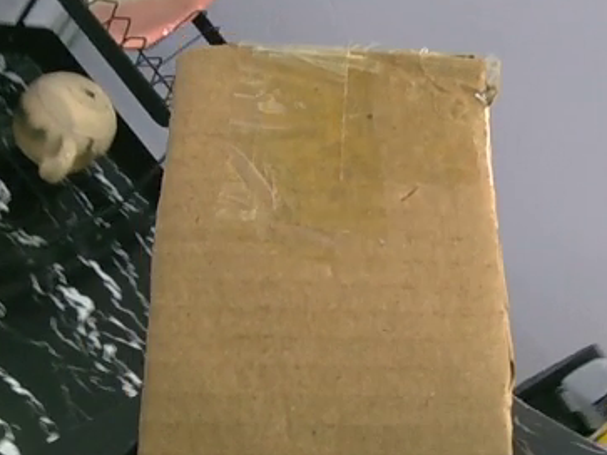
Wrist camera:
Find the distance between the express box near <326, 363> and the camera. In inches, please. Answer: 3.4 inches from the camera.
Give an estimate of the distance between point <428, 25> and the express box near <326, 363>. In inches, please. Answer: approx 30.5 inches
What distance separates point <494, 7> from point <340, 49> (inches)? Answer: My estimate is 28.8 inches.
